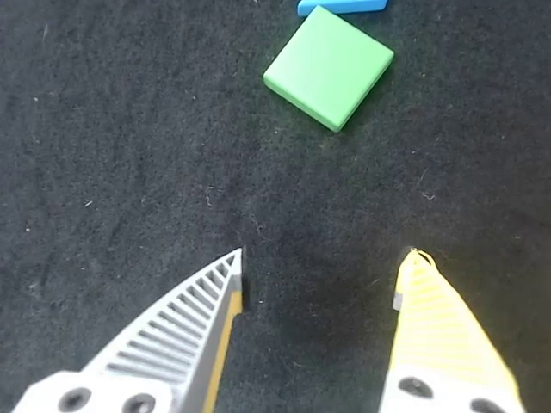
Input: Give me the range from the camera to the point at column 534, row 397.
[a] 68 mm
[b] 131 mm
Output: [b]
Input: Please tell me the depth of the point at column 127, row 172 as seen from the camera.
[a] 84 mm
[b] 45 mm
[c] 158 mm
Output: [c]
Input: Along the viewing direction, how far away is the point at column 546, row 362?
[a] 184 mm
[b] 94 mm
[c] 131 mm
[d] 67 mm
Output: [c]
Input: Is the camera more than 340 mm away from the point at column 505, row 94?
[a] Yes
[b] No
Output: [b]
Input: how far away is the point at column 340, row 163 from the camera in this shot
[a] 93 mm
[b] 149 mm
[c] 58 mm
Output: [b]
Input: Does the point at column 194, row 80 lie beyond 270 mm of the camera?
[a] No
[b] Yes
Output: [a]
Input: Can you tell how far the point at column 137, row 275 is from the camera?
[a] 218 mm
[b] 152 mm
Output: [b]
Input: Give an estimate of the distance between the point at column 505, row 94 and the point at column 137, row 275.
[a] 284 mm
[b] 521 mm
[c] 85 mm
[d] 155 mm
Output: [d]
